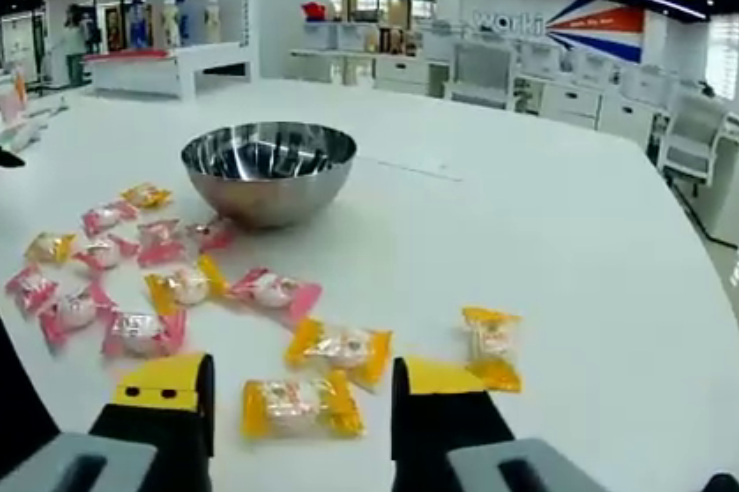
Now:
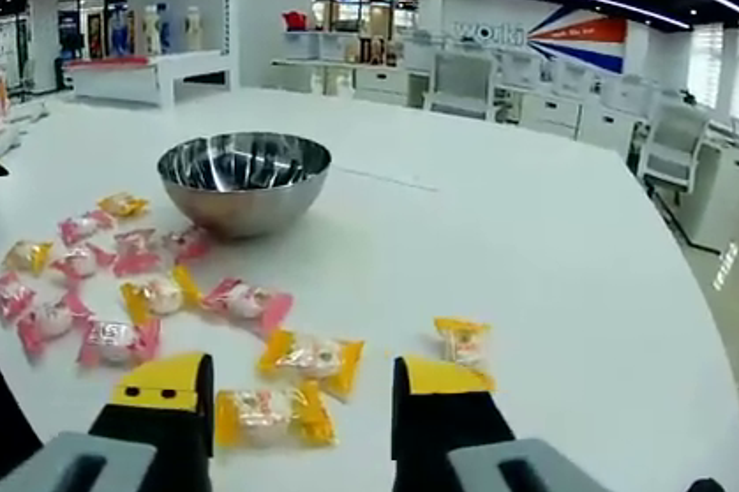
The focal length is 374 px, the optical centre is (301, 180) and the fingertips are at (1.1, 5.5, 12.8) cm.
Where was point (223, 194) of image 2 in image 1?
[248, 183]
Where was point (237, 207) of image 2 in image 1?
[262, 196]
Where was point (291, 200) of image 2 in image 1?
[317, 189]
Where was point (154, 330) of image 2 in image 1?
[179, 321]
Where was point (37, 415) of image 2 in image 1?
[58, 407]
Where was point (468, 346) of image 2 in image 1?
[495, 335]
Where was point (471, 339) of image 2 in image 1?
[498, 328]
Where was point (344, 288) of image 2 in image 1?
[371, 277]
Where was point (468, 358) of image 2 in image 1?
[496, 348]
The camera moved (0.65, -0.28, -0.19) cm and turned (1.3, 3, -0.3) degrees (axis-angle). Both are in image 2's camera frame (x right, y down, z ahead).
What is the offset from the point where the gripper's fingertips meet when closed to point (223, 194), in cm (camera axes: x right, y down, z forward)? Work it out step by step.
Same point in image 1: (248, 183)
Lens distortion: small
Corrected for the turn = (248, 183) rotated by (-1.3, -3, 0.3) degrees = (228, 191)
Parallax in x = 228 - 223 = 5 px, too small to triangulate
Estimated depth ≈ 33.9 cm
Right of the camera = (x - centre x) × depth / focal length = (223 - 301) × 33.9 / 374 = -7.1 cm
Down from the camera = (y - centre y) × depth / focal length = (194 - 180) × 33.9 / 374 = 1.3 cm
Offset = (right, down, depth) - fingertips = (-7.1, 1.3, 33.9) - (1.1, 5.5, 12.8) = (-8.2, -4.2, 21.1) cm
Between the fingers? no
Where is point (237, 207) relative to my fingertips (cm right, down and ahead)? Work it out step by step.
Same point in image 1: (262, 196)
Lens distortion: small
Corrected for the turn = (262, 196) rotated by (-1.3, -3, 0.3) degrees = (242, 204)
Parallax in x = 242 - 237 = 5 px, too small to triangulate
Estimated depth ≈ 34.8 cm
Right of the camera = (x - centre x) × depth / focal length = (237 - 301) × 34.8 / 374 = -6.0 cm
Down from the camera = (y - centre y) × depth / focal length = (207 - 180) × 34.8 / 374 = 2.5 cm
Offset = (right, down, depth) - fingertips = (-6.0, 2.5, 34.8) - (1.1, 5.5, 12.8) = (-7.1, -3.0, 22.0) cm
Between the fingers? no
